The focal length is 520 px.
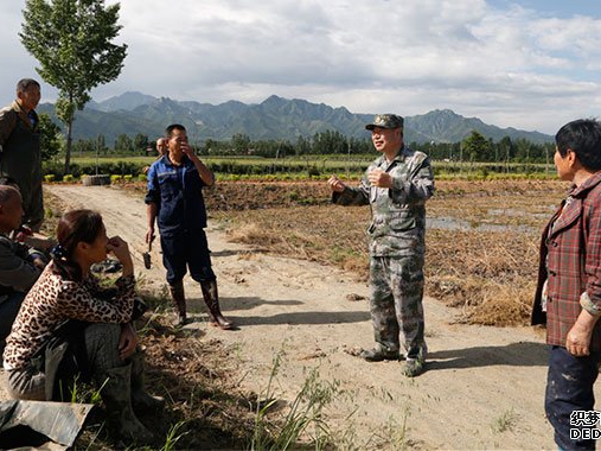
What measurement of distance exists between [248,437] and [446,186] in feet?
88.4

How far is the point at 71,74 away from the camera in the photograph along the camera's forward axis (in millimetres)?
25795

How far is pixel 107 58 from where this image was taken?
26.7m

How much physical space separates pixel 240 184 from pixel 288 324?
1760 centimetres

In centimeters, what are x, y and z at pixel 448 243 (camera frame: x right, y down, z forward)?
(298, 37, 1047)

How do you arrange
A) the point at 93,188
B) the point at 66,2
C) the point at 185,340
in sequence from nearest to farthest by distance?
the point at 185,340, the point at 93,188, the point at 66,2

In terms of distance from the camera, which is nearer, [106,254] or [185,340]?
[106,254]

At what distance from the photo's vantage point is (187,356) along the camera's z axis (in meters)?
4.18

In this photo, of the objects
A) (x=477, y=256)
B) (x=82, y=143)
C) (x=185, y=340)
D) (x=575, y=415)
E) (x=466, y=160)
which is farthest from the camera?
(x=466, y=160)

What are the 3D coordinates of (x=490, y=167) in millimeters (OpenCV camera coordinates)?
(18734, -5672, 51445)

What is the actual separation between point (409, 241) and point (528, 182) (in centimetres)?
3339

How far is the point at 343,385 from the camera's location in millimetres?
3804

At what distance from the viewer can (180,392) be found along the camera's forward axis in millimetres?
3471

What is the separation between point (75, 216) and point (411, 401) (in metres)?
2.44

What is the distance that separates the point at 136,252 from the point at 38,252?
14.0ft

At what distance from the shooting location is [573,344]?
2.32 meters

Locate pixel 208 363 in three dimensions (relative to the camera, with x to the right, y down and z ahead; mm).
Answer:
(-717, 1072, 4077)

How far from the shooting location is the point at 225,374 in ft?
12.9

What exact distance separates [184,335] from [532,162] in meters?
63.4

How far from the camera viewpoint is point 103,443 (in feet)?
8.65

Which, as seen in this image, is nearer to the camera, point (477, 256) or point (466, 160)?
point (477, 256)

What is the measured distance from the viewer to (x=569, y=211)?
7.94 feet

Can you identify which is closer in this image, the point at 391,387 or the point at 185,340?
the point at 391,387
